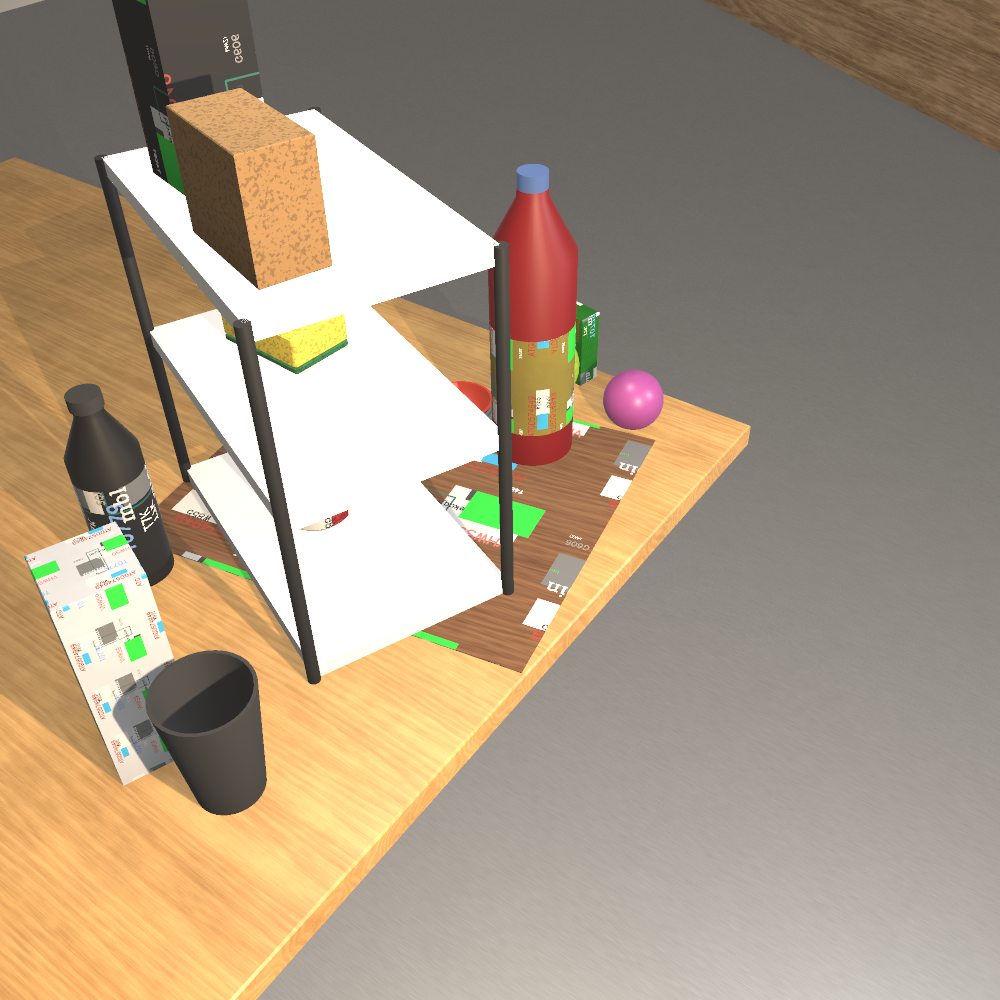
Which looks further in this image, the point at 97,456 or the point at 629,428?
the point at 629,428

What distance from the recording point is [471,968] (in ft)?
4.731

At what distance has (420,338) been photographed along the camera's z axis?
4.379ft

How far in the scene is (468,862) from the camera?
1.564 meters

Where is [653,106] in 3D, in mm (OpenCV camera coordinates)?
(571, -1464, 3907)

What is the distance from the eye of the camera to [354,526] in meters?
1.037

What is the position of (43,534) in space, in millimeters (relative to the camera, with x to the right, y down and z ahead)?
(-462, 35, 1062)

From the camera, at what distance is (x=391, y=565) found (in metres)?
0.994

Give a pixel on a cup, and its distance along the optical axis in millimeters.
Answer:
(205, 705), 811 millimeters

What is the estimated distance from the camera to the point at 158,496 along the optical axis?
1.105m

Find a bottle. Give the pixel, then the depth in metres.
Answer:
(538, 321), 1.016 metres

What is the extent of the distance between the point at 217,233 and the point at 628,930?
1150 mm

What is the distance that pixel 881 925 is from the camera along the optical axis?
1.478 meters

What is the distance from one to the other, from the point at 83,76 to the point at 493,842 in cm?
389.1

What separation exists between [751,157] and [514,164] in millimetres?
797

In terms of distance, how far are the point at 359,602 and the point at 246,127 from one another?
0.434 metres

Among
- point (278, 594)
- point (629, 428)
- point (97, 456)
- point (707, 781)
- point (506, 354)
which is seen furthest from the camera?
point (707, 781)

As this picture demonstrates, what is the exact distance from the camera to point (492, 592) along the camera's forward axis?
977 millimetres
